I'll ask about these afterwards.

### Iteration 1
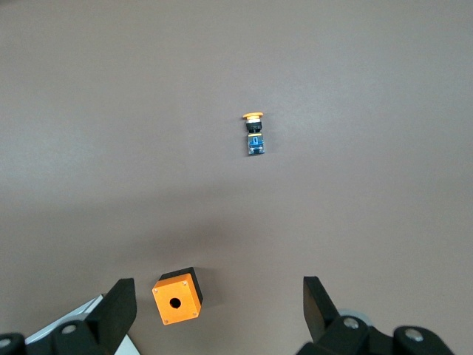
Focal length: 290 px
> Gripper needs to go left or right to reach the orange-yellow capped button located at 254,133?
right
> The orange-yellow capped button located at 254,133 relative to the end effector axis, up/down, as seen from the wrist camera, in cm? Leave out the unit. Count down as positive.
-10.0

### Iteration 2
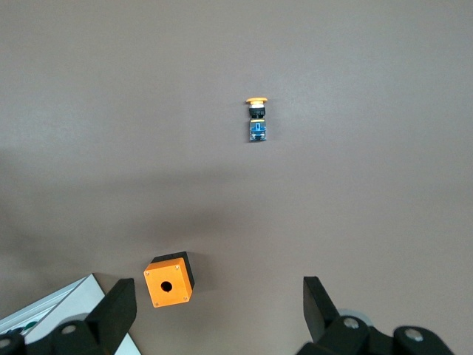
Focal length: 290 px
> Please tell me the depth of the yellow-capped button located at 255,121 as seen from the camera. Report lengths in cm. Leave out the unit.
51.6
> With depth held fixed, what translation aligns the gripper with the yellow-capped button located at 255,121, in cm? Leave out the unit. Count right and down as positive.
+4.6, -12.1

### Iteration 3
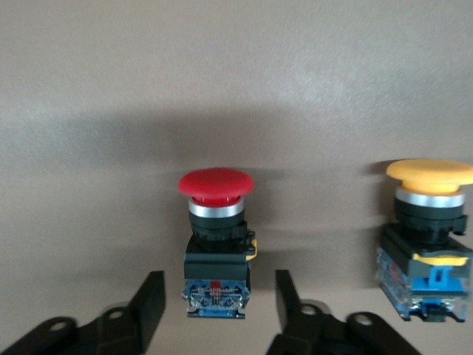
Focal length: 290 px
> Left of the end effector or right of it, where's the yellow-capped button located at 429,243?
right

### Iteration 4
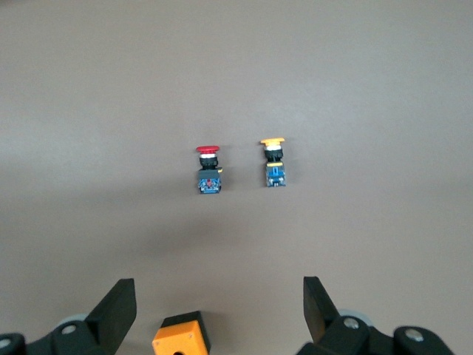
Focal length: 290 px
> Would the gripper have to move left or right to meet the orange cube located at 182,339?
left
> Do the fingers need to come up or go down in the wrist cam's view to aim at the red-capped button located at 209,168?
up
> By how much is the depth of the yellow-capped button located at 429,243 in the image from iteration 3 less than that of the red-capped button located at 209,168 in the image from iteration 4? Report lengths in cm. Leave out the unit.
33.7
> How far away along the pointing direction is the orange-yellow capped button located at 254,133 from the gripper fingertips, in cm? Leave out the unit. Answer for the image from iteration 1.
38.5
